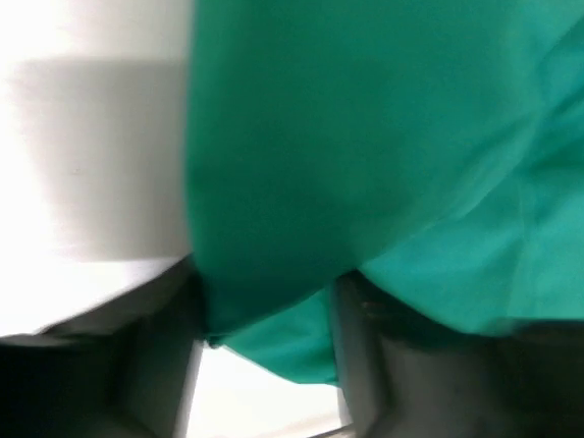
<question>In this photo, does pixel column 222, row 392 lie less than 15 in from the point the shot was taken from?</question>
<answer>yes</answer>
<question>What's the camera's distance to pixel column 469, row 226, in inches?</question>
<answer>6.5 in</answer>
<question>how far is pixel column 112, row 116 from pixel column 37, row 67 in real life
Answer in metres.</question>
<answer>0.020 m</answer>
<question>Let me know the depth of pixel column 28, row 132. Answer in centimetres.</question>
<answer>10.1 cm</answer>
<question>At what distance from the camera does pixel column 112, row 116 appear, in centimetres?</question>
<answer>10.6 cm</answer>
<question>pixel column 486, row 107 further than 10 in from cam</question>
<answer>no</answer>
